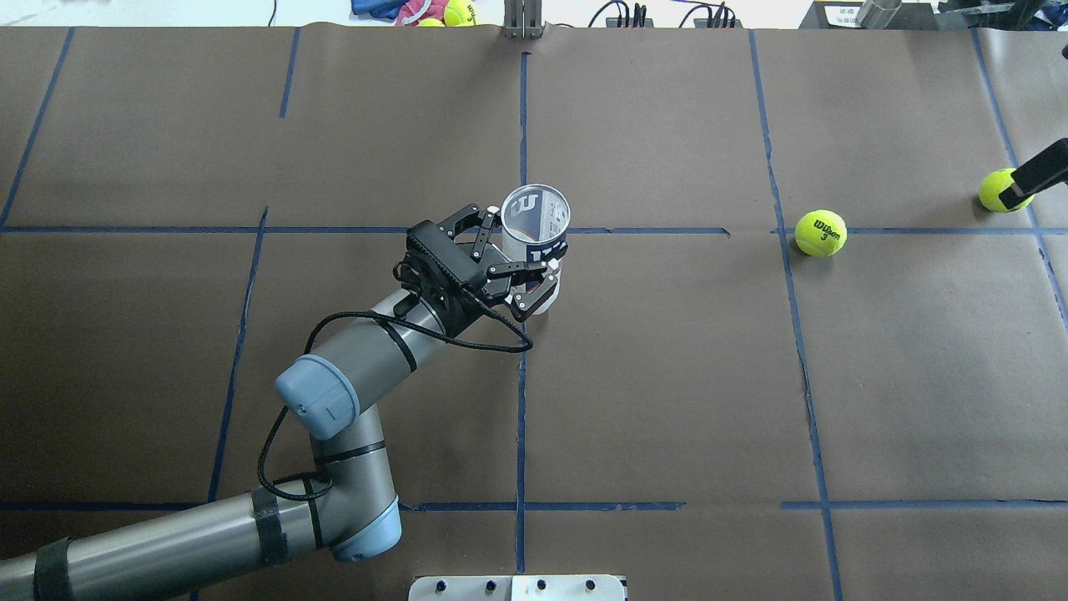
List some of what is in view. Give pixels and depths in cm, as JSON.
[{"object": "black power strip", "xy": [614, 15], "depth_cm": 114.9}, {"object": "small metal cup", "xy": [871, 11], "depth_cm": 107.6}, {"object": "pink cloth", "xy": [408, 10], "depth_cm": 116.6}, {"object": "blue cloth", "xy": [389, 9], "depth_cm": 117.3}, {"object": "aluminium frame post", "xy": [522, 18], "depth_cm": 99.1}]
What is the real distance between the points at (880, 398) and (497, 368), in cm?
53.5
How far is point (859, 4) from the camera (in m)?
1.10
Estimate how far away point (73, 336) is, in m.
0.83
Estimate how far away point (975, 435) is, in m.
0.79
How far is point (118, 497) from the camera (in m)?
0.75
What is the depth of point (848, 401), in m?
0.81
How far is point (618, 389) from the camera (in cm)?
81.3
